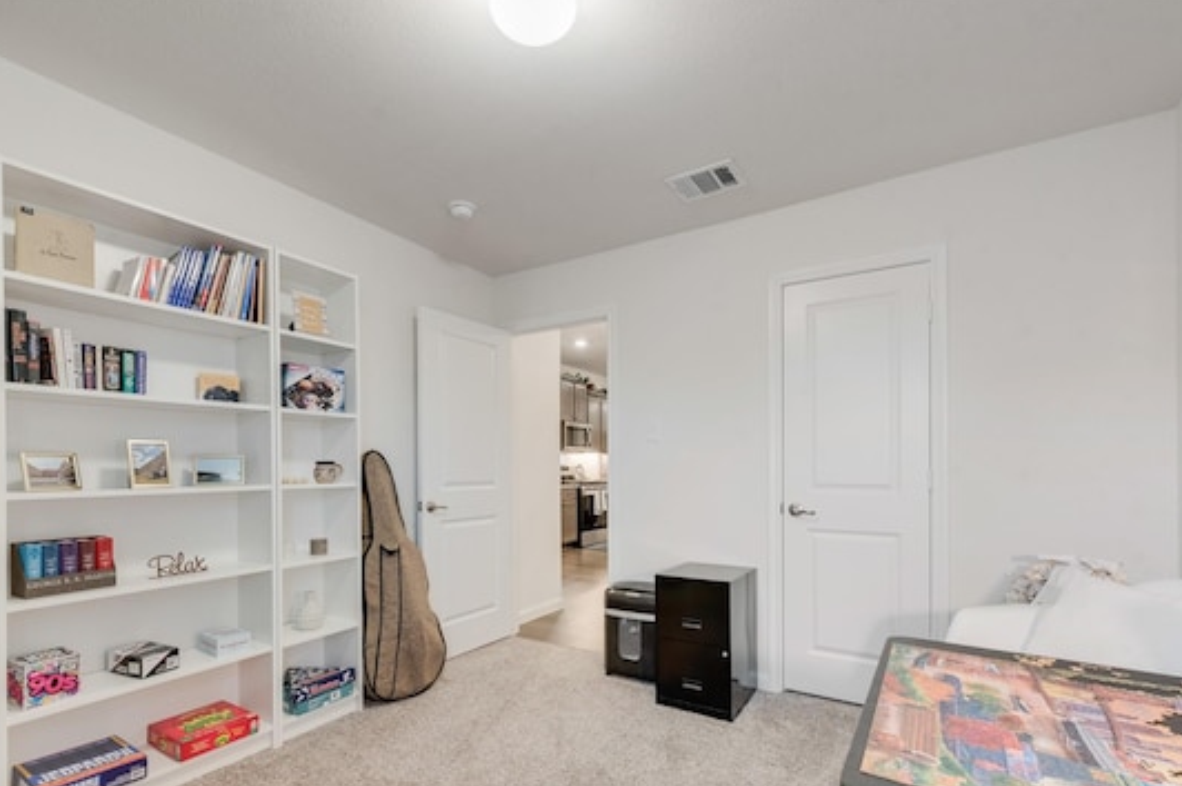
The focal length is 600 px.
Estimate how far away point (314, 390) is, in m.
2.715
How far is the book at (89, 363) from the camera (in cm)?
206.4
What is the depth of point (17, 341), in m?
1.857
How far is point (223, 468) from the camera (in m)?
2.443
